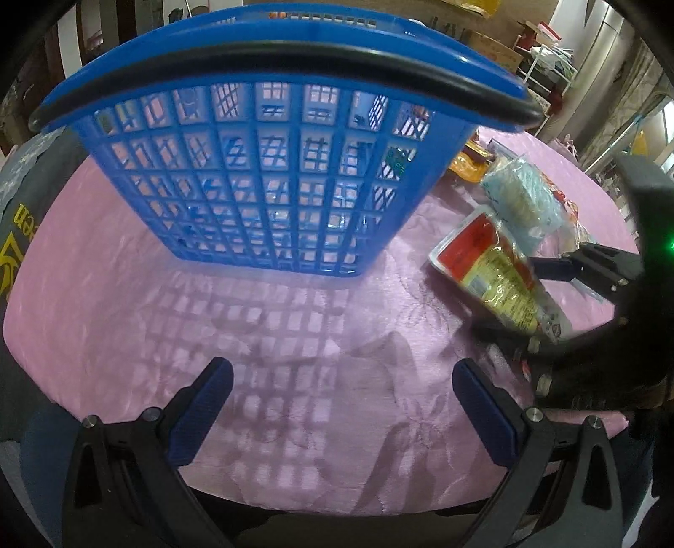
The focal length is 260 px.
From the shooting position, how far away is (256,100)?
52mm

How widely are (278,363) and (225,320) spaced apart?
3.8 centimetres

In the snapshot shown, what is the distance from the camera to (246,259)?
140 millimetres

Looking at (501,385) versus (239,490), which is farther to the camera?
(501,385)

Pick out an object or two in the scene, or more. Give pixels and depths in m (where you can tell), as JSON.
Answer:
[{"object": "red packet", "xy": [489, 269], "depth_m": 0.155}, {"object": "grey chair cover", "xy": [25, 210]}, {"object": "blue mesh basket", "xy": [270, 168]}, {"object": "pink tablecloth", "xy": [295, 320], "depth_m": 0.140}]

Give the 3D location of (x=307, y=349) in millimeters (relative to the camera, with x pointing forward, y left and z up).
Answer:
(134, 18, -36)

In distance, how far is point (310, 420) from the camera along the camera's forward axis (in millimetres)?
117

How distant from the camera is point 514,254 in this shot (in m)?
0.16

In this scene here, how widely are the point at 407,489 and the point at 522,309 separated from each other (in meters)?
0.14

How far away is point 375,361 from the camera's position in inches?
5.39

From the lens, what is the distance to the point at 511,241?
0.522 feet

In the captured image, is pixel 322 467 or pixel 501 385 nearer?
pixel 322 467

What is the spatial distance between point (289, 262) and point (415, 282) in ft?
0.27

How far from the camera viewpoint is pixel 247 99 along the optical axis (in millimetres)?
51

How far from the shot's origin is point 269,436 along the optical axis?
109 millimetres

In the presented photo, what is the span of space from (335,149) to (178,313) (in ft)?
0.41

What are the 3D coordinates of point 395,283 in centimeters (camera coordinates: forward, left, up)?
(16.2, -3.4, -0.2)

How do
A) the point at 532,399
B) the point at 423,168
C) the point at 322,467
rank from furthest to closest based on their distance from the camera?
the point at 532,399 → the point at 322,467 → the point at 423,168
